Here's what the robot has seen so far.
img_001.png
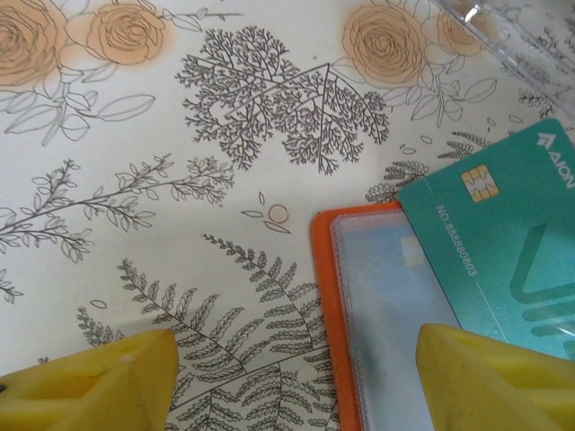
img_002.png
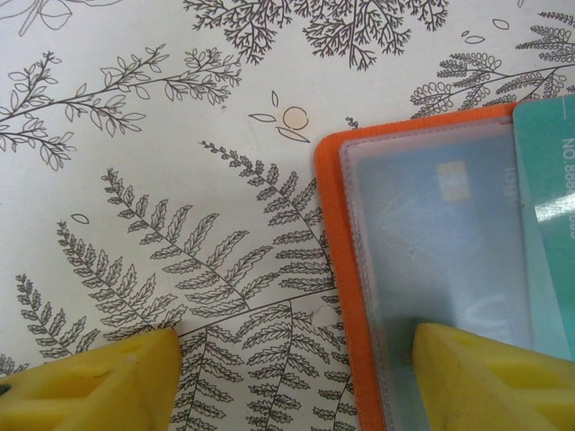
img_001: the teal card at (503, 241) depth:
11.4 cm
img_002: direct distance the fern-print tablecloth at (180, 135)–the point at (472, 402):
9.6 cm
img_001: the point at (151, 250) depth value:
12.1 cm
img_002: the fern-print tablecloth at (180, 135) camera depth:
10.2 cm
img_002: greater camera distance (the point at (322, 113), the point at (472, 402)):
The point at (322, 113)
